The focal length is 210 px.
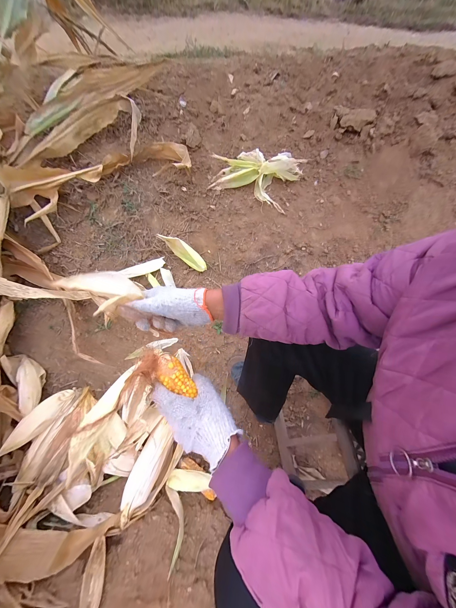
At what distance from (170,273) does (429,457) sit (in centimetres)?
70.9

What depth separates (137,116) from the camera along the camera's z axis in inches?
27.43

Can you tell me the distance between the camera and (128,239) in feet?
2.455

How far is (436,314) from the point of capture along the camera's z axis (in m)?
0.188

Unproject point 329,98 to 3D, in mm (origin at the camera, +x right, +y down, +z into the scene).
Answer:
(380, -771, 791)

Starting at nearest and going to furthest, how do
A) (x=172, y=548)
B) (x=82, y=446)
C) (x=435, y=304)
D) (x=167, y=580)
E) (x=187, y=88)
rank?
(x=435, y=304), (x=82, y=446), (x=167, y=580), (x=172, y=548), (x=187, y=88)

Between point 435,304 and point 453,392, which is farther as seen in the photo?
point 435,304

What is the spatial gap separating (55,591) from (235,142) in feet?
4.300

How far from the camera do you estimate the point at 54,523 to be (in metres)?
0.519

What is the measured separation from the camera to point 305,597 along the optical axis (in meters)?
0.179

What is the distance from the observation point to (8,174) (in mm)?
616

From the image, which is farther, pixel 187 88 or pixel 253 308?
pixel 187 88

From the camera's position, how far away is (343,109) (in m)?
0.770

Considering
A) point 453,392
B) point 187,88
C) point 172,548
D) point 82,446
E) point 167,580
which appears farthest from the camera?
point 187,88

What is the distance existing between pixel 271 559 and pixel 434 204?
1.051m

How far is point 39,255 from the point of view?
0.742 metres

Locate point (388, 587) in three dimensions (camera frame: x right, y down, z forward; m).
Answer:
(0.147, 0.260, 0.191)

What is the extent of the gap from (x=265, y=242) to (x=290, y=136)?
429 millimetres

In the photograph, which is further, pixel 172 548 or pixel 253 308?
pixel 172 548

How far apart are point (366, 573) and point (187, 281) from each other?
2.228 ft

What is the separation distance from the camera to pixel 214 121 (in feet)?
2.641

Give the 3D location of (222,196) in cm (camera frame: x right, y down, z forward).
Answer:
(-1.9, -39.5, 77.5)

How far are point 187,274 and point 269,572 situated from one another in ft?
2.207
